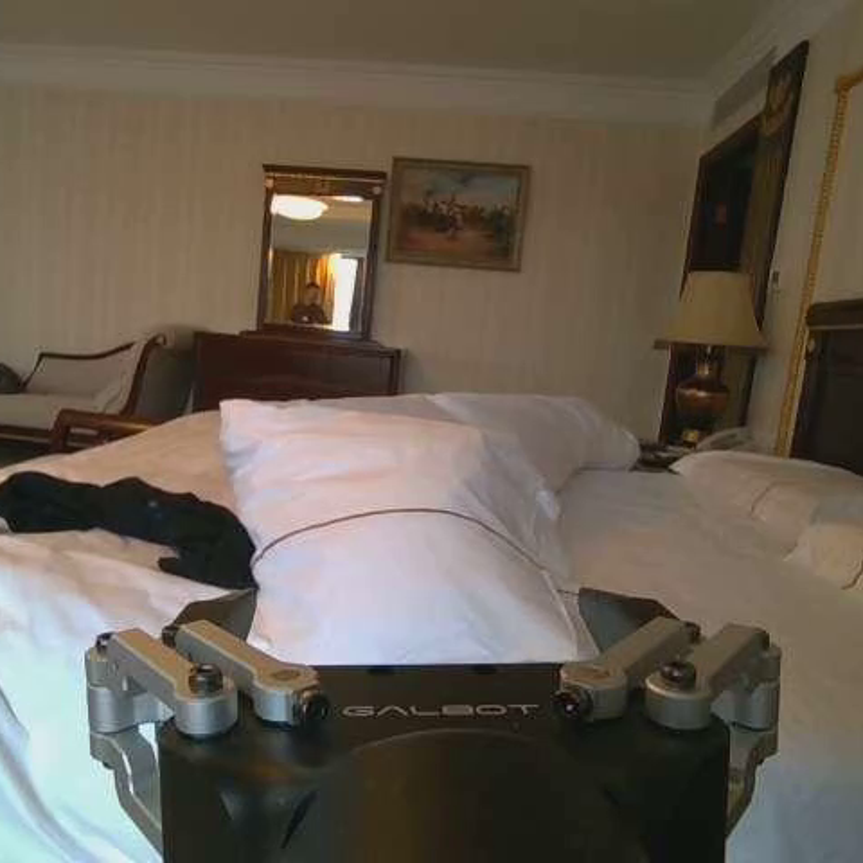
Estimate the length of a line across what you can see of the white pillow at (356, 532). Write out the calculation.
Actual span ≈ 36.8 cm
Endpoints: (250, 532), (554, 532)
Apparent span = 554 - 250 = 304 px
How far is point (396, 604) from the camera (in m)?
0.655
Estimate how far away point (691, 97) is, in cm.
381.3
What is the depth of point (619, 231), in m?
3.945
